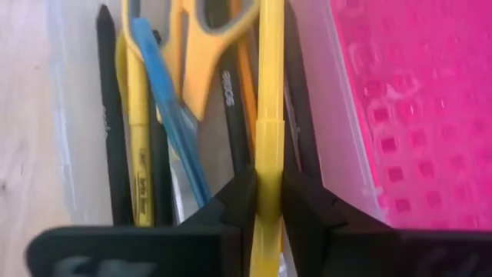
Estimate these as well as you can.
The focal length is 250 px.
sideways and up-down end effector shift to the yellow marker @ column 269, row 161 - 0.001 m to the left, then 0.014 m up
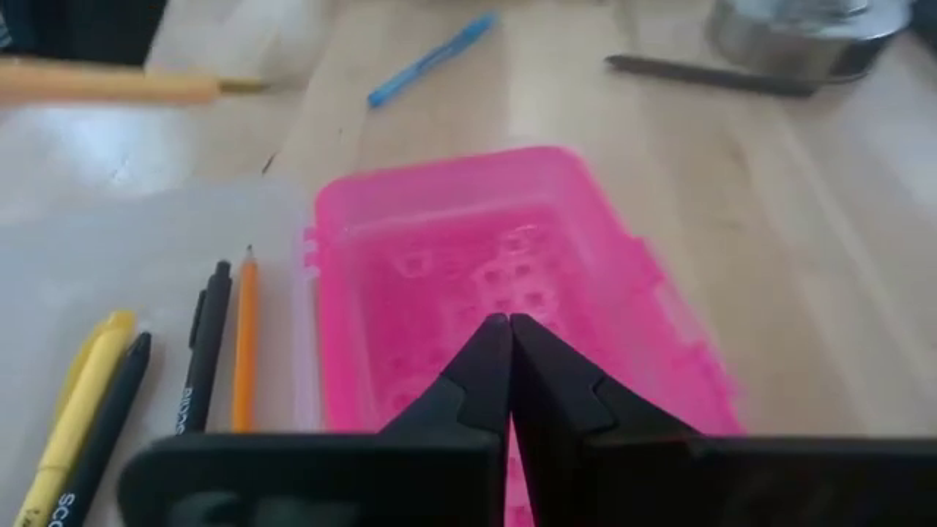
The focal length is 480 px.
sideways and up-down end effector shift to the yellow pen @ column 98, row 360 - 0.156 m to the left, then 0.046 m down
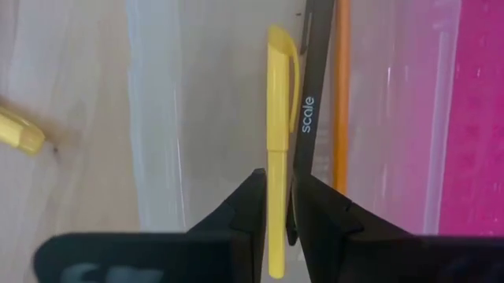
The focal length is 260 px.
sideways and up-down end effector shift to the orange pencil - 0.036 m to the right, then 0.064 m up
